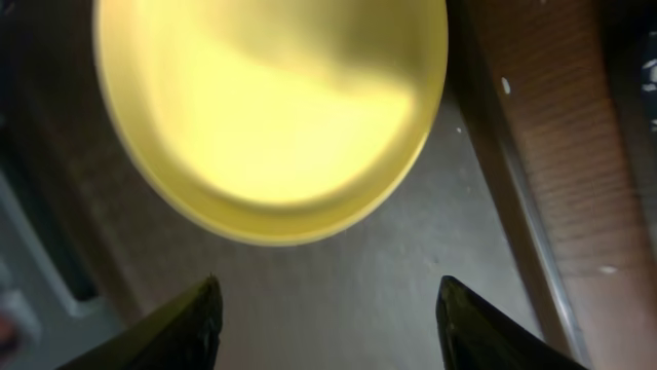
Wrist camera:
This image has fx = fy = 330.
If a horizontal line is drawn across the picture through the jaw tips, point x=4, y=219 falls above it.
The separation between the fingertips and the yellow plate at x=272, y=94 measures 120 millimetres.
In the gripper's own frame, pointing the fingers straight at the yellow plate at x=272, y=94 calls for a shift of 29 millimetres left and 41 millimetres up.
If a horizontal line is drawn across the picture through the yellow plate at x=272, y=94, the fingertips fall below it.
